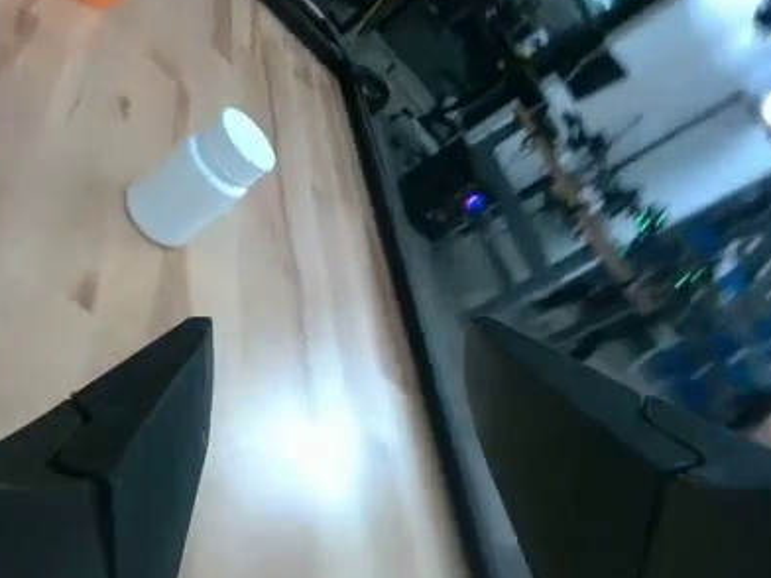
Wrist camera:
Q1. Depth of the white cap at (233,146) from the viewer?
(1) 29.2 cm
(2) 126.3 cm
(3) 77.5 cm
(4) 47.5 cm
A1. 1

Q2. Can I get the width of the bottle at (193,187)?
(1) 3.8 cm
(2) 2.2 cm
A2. 1

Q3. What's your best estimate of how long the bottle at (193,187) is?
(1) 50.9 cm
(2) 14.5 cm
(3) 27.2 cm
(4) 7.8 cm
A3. 4

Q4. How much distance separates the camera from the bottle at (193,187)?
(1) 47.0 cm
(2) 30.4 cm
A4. 2

